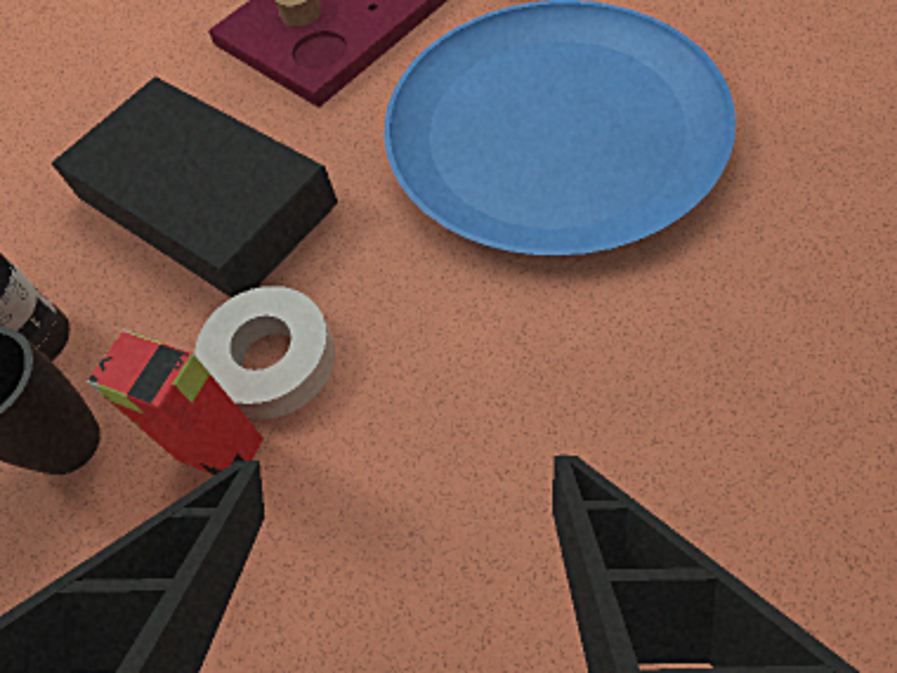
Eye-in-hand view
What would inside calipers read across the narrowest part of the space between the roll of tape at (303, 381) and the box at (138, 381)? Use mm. 7 millimeters
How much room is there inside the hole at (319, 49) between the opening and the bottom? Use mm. 4 millimeters
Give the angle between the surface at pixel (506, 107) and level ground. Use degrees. 0°
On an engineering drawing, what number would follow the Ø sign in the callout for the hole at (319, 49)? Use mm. 37 millimeters
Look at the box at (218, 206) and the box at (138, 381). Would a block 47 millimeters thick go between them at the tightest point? yep
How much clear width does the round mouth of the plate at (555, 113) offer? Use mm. 201 millimeters
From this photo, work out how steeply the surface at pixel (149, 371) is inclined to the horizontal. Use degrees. 0°
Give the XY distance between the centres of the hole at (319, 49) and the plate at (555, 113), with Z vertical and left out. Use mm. 171 millimeters
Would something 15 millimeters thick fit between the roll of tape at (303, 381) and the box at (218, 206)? nope
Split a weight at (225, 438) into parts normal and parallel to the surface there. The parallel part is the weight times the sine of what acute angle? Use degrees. 90°
